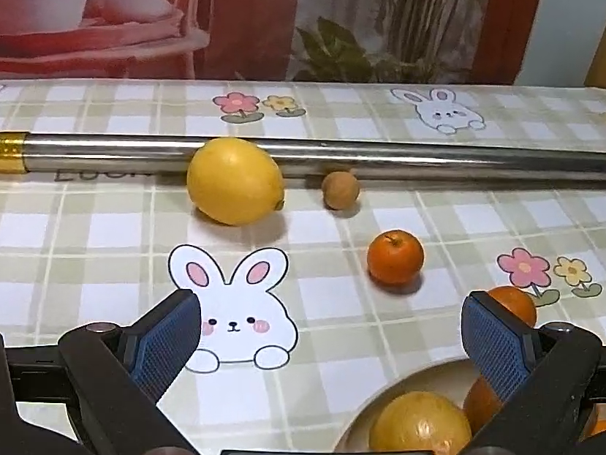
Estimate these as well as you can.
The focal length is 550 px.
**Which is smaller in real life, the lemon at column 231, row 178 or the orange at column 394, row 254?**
the orange

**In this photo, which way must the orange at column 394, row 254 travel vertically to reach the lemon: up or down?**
up

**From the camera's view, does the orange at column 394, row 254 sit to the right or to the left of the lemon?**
right

